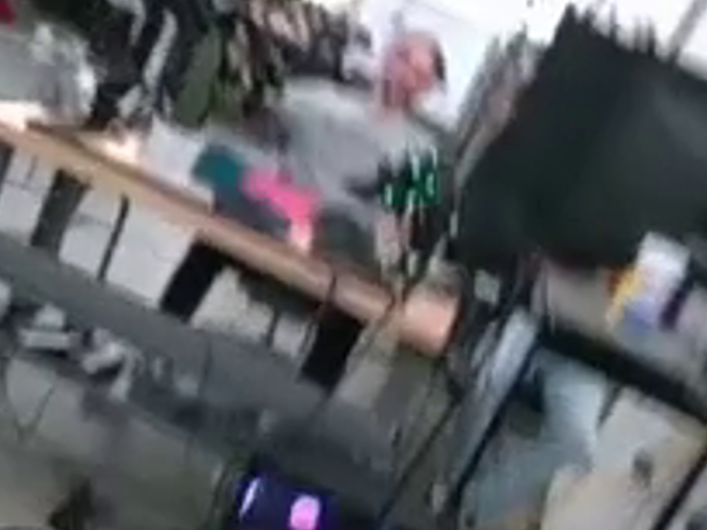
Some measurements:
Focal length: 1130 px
The camera is separated from the spot at <299, 504> by 2.45m.
The spot at <691, 303> lies at roughly 2.67m from the camera.
Measured from the camera, the spot at <386, 476> is 2.46m away.
From where the picture was taken, the spot at <445, 185> is about 2.91m away.
Between the spot at <386, 226> and the spot at <386, 500>, the one more in the foreground is the spot at <386, 500>.
The distance between the lens and the spot at <178, 400> is 2.88m.
